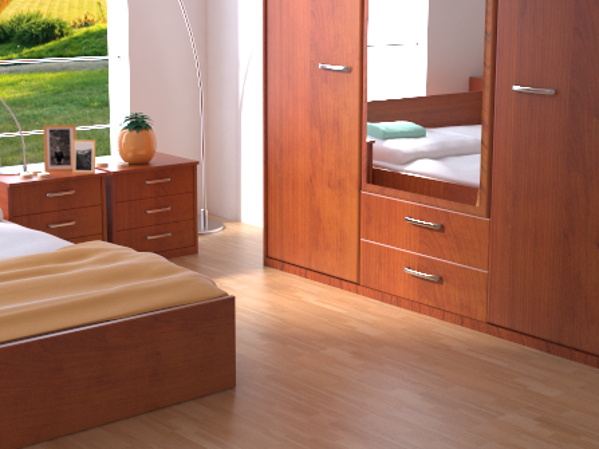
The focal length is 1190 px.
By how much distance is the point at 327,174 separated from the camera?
4.85 m

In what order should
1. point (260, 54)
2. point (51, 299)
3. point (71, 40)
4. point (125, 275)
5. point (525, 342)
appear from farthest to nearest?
point (71, 40) → point (260, 54) → point (525, 342) → point (125, 275) → point (51, 299)

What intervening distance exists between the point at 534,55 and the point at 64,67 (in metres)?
4.34

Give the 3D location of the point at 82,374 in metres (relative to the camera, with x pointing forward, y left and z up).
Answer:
(3.40, 0.60, -0.42)

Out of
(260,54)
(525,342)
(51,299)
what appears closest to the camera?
(51,299)

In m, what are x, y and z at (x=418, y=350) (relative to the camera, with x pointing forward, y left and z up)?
(4.11, -0.41, -0.44)

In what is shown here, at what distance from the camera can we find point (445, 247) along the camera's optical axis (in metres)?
4.40

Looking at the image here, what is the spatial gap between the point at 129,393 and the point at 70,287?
0.40 m

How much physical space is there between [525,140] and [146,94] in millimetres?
2523

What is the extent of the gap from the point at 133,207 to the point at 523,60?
1988 millimetres

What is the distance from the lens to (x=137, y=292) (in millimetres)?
3634

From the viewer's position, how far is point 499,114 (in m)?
4.09

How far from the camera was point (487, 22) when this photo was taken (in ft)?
13.4

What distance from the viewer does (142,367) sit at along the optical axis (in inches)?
139

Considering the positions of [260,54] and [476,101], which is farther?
[260,54]

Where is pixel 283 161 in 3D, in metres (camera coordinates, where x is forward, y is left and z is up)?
(5.06, 0.07, 0.27)

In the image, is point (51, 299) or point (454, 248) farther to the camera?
point (454, 248)

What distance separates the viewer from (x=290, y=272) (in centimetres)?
513

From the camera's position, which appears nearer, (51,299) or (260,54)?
(51,299)

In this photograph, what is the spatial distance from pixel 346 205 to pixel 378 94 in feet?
1.64

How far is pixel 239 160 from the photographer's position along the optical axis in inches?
240

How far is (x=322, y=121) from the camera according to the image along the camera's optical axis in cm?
483

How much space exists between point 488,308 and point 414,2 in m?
1.15
